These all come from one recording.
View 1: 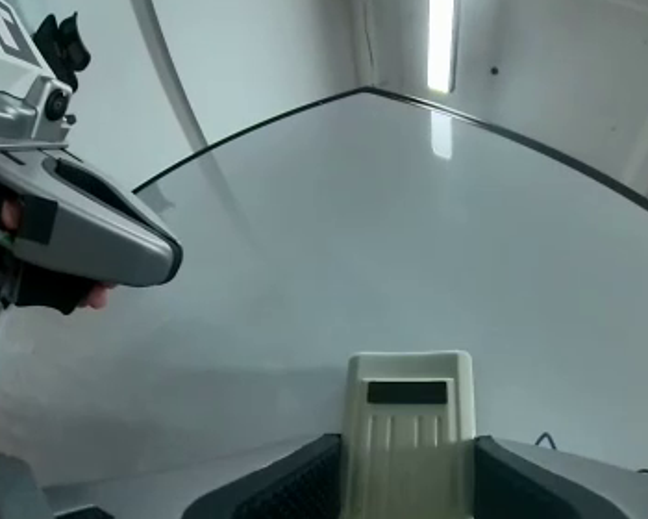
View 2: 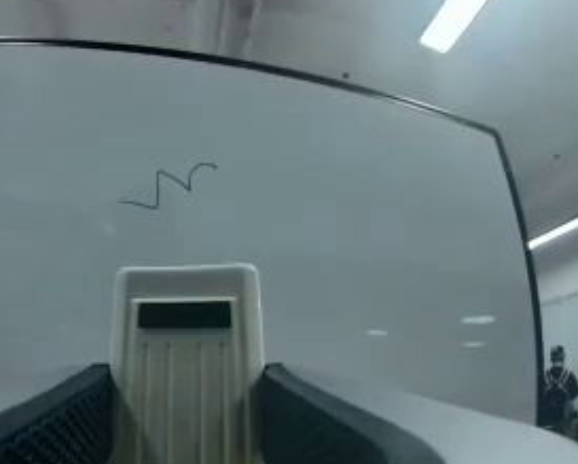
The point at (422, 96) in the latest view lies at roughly 302.0 cm from the camera.
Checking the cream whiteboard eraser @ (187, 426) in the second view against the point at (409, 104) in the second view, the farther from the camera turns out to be the point at (409, 104) in the second view.
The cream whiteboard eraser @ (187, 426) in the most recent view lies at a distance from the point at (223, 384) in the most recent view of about 1.7 cm.
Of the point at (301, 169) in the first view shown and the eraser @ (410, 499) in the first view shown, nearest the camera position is the eraser @ (410, 499) in the first view shown.
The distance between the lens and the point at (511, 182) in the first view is 22.4 cm.
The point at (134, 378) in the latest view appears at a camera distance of 8.8 cm.
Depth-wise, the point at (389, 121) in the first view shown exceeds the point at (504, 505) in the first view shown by 31.6 cm.
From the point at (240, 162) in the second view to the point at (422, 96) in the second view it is 315.6 cm.
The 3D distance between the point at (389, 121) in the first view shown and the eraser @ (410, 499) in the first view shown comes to 40.9 cm.
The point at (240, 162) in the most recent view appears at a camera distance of 46.2 cm.
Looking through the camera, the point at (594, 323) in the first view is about 11.8 cm away.
